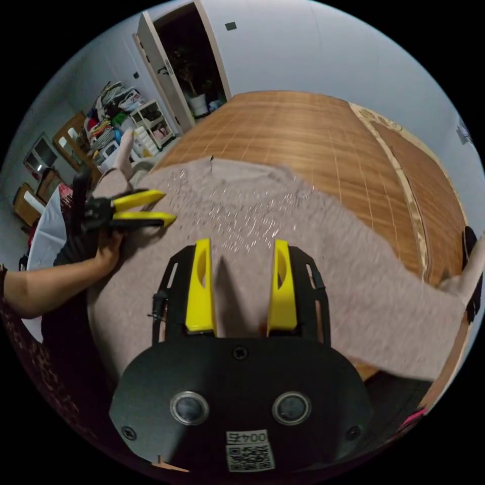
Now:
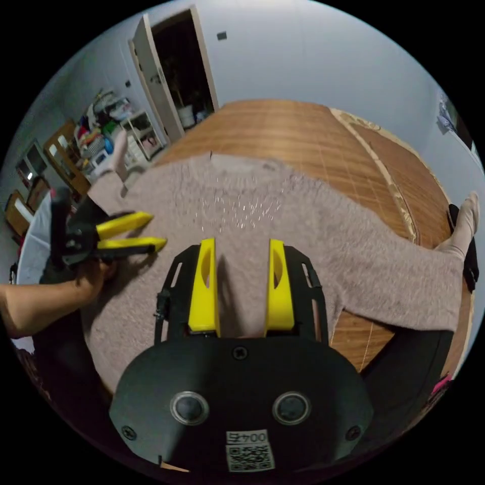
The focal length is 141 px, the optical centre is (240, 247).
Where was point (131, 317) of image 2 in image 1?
[131, 325]
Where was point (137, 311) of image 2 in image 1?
[136, 321]
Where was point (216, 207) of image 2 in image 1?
[212, 225]
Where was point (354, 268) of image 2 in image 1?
[351, 307]
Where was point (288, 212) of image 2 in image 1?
[288, 237]
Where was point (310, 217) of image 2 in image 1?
[312, 245]
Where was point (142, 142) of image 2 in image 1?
[153, 132]
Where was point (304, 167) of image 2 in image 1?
[315, 177]
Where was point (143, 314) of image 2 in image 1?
[142, 325]
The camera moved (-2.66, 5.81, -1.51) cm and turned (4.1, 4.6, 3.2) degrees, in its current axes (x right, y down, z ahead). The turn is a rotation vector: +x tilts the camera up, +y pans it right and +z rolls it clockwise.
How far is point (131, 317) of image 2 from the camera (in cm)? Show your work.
Match in image 1: (131, 325)
Lens distortion: too large to triangulate
Depth by eye ~ 19.3 cm
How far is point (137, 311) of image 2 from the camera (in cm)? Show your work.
Match in image 1: (136, 321)
Lens distortion: too large to triangulate
Depth by eye ~ 19.7 cm
